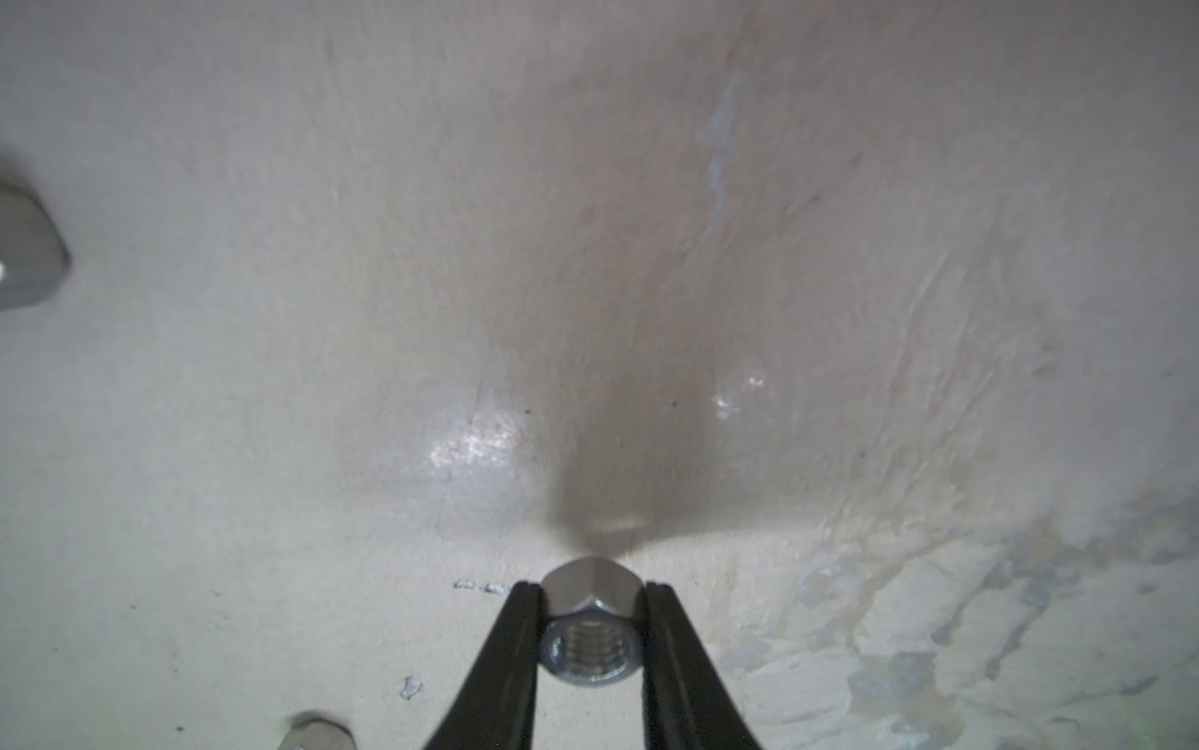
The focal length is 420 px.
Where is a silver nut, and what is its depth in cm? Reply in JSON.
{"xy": [593, 589], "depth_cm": 8.7}
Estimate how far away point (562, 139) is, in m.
0.082
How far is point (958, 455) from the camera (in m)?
0.101
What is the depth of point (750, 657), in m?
0.126
